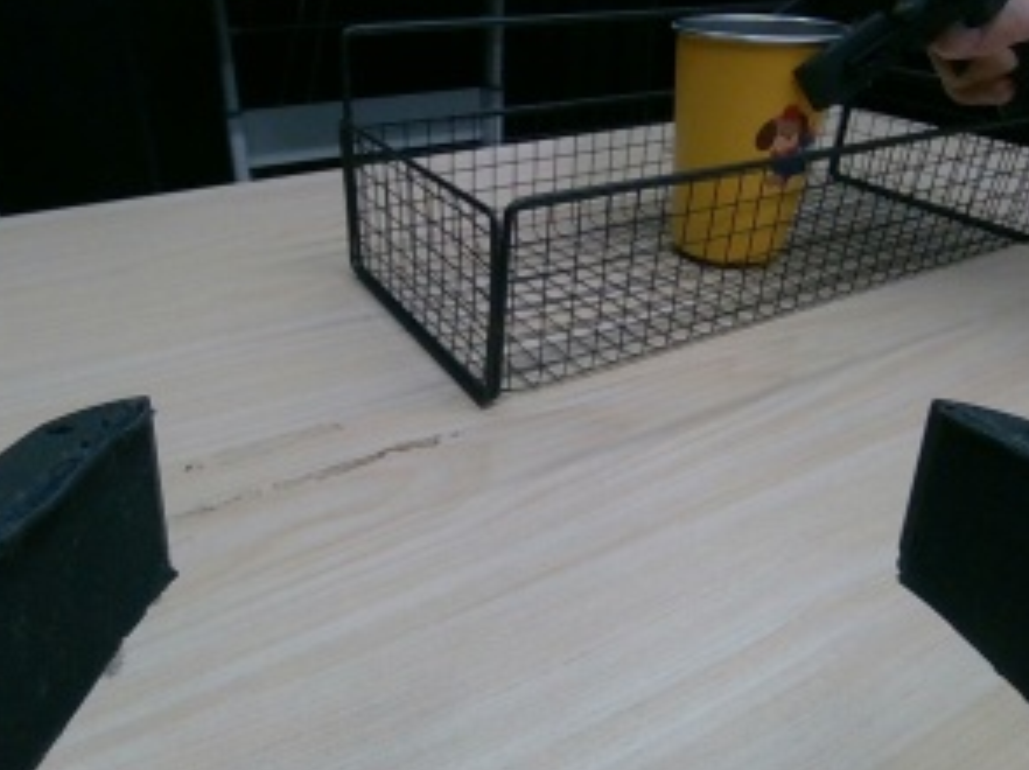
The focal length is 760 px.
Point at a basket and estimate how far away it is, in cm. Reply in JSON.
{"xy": [523, 323], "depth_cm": 35.0}
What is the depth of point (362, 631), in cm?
20.4
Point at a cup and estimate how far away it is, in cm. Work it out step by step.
Location: (747, 117)
Edges: (759, 15), (759, 264)
Size in pixels = 264 − 15 = 249 px
Physical size ≈ 13.1 cm
Distance from the camera = focal length × physical size ÷ size in pixels = 760 × 13.1 ÷ 249 = 40.0 cm
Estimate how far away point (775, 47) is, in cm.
34.6
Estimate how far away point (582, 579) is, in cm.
21.9
